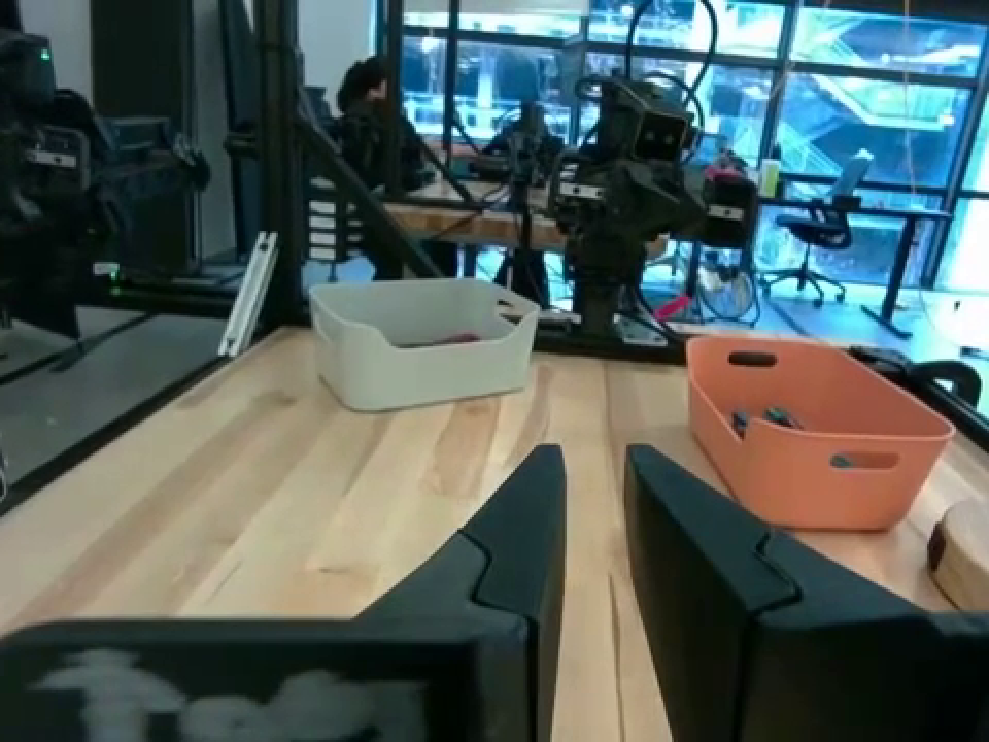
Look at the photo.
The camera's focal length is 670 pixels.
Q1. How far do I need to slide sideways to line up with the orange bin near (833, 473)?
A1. Right: 174 mm.

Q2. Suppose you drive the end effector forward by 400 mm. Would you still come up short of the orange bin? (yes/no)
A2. No.

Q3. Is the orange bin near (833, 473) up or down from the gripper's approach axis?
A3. Down.

